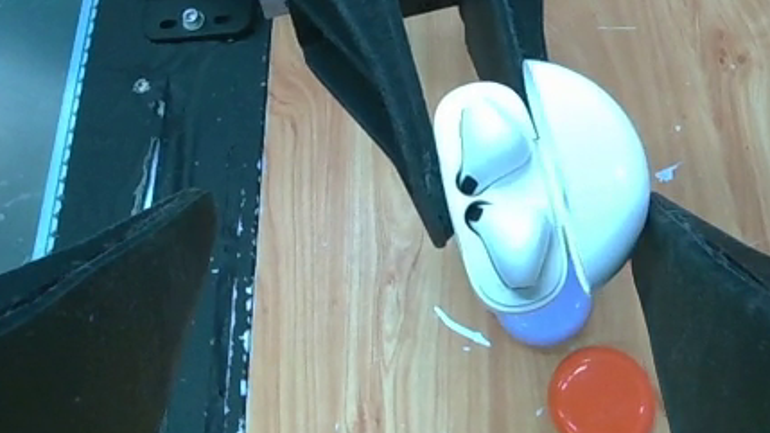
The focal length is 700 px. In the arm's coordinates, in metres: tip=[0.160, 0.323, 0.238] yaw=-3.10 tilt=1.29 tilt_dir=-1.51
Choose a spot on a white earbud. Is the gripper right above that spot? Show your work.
White earbud: at (516, 230)
Spot straight below the gripper: (422, 221)
Error right in the image ≈ 0.020 m
Error up in the image ≈ -0.010 m
Image right, in the arm's axes = (cos(yaw), sin(yaw)) = (cos(-3.10), sin(-3.10)) = (-0.999, -0.042)
Image up, in the arm's axes = (-sin(yaw), cos(yaw)) = (0.042, -0.999)
Move = error right × image right + error up × image up = 0.020 × (-0.999, -0.042) + (-0.010) × (0.042, -0.999) = (-0.020, 0.009) m
New position = tip + move = (0.160, 0.323) + (-0.020, 0.009) = (0.140, 0.332) m
Distance to move = √((-0.020)² + 0.009²) = 0.022 m
Lined up (within 0.02 m)? 0.022 ≥ 0.02, so no
